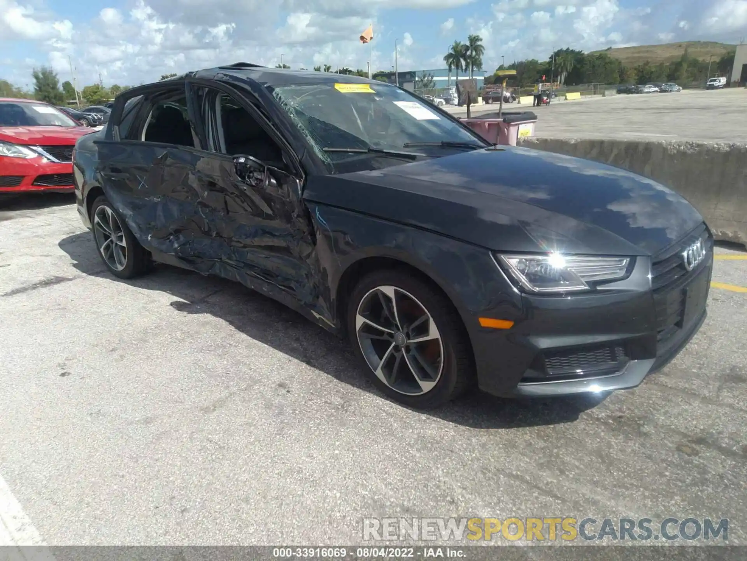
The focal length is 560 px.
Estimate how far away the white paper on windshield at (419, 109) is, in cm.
402.3
